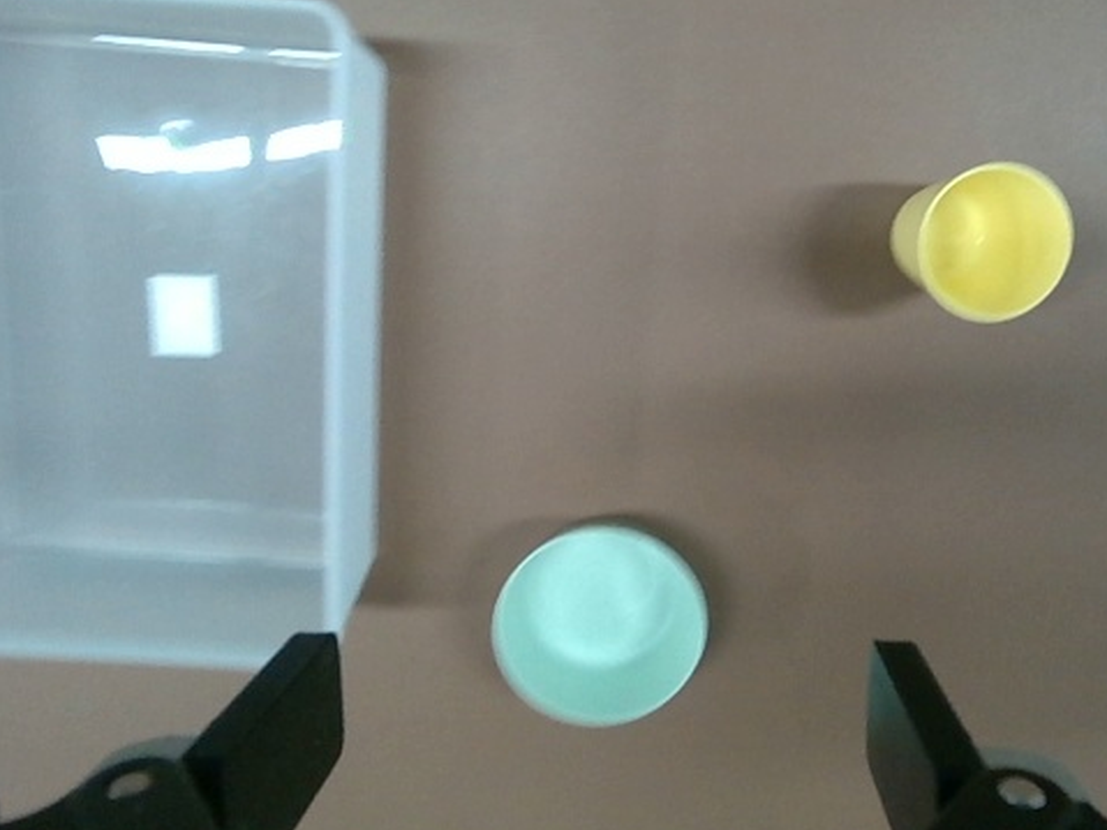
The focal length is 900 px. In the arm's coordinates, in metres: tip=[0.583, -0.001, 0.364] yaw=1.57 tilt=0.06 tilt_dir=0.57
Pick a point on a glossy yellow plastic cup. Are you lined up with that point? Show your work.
Glossy yellow plastic cup: pixel (983, 239)
Going straight down, the gripper lands at: (624, 370)
Offset right in the picture: about 0.206 m
Offset up in the picture: about 0.072 m
Picture right, in the arm's axes = (cos(yaw), sin(yaw)) = (cos(1.57), sin(1.57)) = (0.001, 1.000)
Picture up, in the arm's axes = (-sin(yaw), cos(yaw)) = (-1.000, 0.001)
Move = offset right * picture right + offset up * picture up = 0.206 * (0.001, 1.000) + 0.072 * (-1.000, 0.001) = (-0.072, 0.206) m
Target = tip + move = (0.583, -0.001) + (-0.072, 0.206) = (0.511, 0.205) m
Distance to move = sqrt((-0.072)^2 + 0.206^2) = 0.218 m
Lined up (within 0.02 m)? 0.218 >= 0.02, so no
